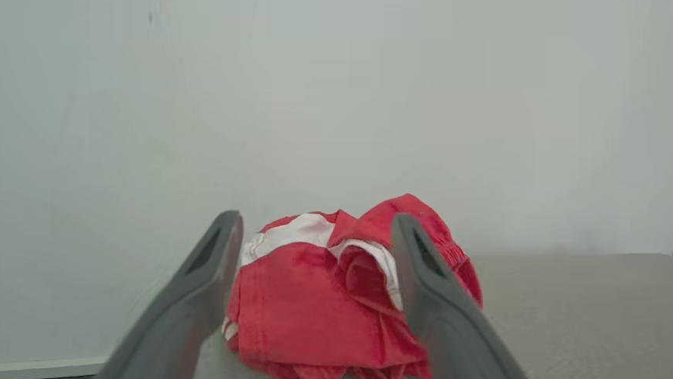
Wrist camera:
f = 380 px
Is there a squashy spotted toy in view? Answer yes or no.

No

Does this frame include the clothing? Answer yes or no.

Yes

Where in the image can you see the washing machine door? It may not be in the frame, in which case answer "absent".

absent

